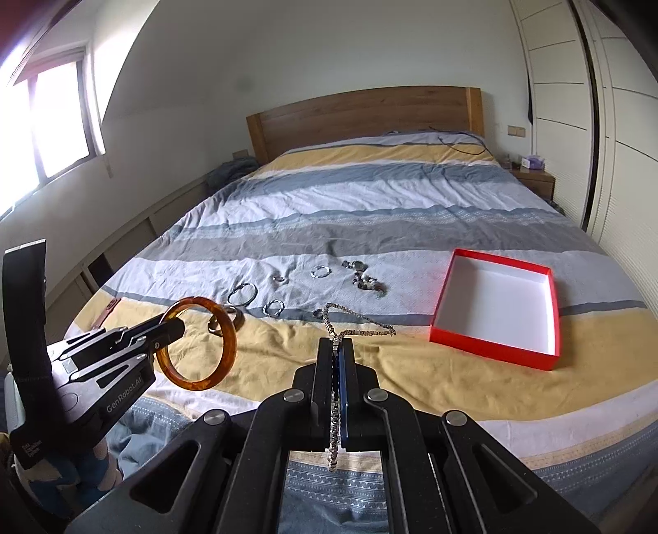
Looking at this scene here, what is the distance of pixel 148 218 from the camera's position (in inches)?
55.54

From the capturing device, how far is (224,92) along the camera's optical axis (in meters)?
1.627

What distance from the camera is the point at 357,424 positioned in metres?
0.069

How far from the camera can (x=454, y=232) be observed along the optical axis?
1.857 ft

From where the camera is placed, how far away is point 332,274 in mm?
532

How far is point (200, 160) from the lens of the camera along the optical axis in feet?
6.029

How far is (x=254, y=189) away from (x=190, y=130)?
1140mm

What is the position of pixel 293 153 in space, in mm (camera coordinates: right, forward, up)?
(-281, 1550, 860)

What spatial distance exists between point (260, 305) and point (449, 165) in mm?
1190

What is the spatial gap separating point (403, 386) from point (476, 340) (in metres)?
0.116

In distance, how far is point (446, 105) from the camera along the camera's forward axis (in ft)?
4.566

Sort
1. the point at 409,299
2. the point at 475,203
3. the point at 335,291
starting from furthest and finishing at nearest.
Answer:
the point at 475,203
the point at 335,291
the point at 409,299

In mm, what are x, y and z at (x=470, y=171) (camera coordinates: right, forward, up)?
(667, 1039, 539)

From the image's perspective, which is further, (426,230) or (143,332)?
(426,230)

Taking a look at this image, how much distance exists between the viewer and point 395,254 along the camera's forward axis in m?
0.539

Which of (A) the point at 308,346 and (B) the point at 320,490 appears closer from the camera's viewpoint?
(B) the point at 320,490

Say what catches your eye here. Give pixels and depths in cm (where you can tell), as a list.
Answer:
- silver chain necklace [361,321]
- red box [500,302]: 37.3 cm

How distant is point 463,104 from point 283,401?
6.800ft
